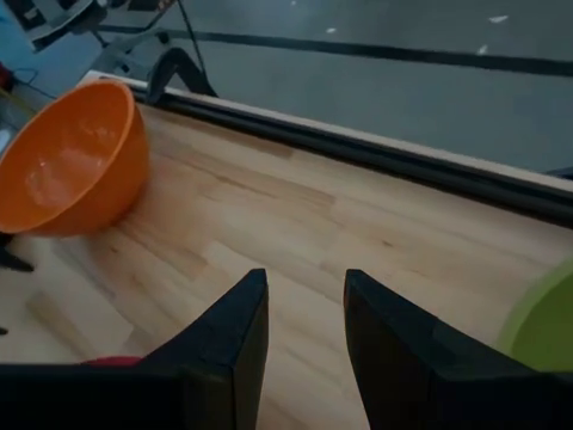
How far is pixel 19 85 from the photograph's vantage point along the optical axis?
276.7 centimetres

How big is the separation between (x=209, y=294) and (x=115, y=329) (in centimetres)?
11.5

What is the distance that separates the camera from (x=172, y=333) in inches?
14.62

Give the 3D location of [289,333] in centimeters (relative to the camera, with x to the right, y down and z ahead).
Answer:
(0.2, 10.1, 33.1)

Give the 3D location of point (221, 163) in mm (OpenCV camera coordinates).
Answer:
(-79, -63, 467)

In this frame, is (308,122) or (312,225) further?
(308,122)

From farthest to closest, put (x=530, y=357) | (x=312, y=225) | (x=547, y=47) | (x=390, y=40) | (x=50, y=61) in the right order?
(x=50, y=61)
(x=390, y=40)
(x=547, y=47)
(x=312, y=225)
(x=530, y=357)

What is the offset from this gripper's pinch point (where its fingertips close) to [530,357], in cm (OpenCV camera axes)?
(12.5, 5.7, 10.2)

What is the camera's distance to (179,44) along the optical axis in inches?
92.59

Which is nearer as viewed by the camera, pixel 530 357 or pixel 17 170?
pixel 530 357

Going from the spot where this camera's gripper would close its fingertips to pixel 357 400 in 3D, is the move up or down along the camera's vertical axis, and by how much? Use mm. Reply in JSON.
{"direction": "down", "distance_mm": 118}

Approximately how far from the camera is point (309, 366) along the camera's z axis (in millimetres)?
311

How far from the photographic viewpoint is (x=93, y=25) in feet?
6.44

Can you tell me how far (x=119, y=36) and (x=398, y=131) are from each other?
219.9cm

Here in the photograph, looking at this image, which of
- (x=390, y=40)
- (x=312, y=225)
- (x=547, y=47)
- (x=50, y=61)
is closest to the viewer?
(x=312, y=225)

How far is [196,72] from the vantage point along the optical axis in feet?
1.96

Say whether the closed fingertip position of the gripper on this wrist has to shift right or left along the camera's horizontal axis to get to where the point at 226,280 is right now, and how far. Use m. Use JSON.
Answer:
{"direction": "left", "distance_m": 0.065}

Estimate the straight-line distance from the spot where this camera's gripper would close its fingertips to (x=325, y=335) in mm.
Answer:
227

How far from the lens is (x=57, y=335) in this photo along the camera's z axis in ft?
1.39

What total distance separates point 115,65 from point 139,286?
2.39m

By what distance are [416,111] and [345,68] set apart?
0.43 metres

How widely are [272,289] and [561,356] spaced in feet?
0.71

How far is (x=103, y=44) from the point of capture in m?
2.51

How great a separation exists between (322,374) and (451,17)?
177.6 cm

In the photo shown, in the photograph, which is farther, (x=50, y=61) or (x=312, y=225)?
(x=50, y=61)

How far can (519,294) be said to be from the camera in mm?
286

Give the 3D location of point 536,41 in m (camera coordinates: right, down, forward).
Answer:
(0.902, -0.628, 1.440)
